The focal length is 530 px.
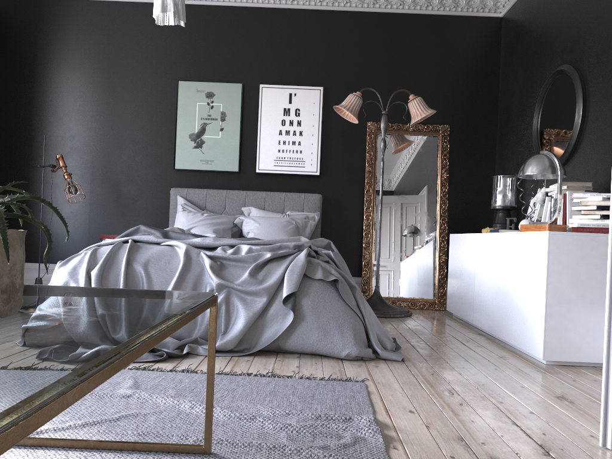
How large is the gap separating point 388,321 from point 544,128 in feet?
7.71

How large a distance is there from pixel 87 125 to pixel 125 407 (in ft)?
16.3

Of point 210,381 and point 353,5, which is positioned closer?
point 210,381

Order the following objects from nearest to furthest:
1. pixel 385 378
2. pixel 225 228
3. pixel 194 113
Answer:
pixel 385 378 < pixel 225 228 < pixel 194 113

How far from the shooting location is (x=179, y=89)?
6.33 m

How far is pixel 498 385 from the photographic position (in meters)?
2.94

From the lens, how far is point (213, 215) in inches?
229

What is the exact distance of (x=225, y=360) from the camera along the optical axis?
3250 millimetres

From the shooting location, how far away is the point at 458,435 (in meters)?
2.13

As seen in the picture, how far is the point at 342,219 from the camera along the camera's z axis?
251 inches

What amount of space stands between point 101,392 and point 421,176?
4.73 meters

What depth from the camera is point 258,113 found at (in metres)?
6.33

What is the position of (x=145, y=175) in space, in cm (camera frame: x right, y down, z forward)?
(-193, -78, 639)

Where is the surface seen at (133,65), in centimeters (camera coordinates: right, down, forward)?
(-208, -210, 638)

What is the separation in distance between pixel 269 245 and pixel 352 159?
2.87m

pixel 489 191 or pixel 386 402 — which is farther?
pixel 489 191

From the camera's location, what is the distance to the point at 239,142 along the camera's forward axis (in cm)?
632

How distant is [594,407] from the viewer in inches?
103

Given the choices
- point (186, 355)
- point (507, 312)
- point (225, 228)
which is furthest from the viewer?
point (225, 228)

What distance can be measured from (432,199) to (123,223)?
371cm

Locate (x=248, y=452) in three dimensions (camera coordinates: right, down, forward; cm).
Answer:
(-20, 75, 186)

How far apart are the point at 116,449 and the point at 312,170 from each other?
15.8 ft
